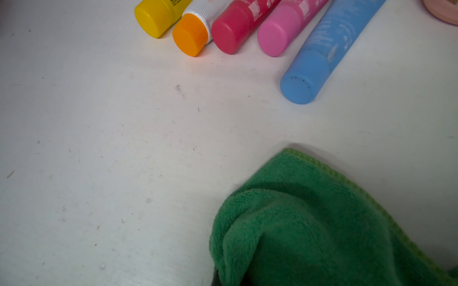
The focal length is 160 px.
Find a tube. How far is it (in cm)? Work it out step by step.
Position in the image: (344, 21)
Edges: (312, 32), (344, 55)
Size in pixels = sqrt((344 - 312)**2 + (55 - 32)**2) = 39 px
Real size ~ 2.9 cm
Distance from the camera = focal length * real size / size in pixels = 160 * 2.9 / 39 = 11.9 cm
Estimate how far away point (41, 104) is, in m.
0.15
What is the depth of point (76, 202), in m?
0.12
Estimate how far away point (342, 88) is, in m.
0.13
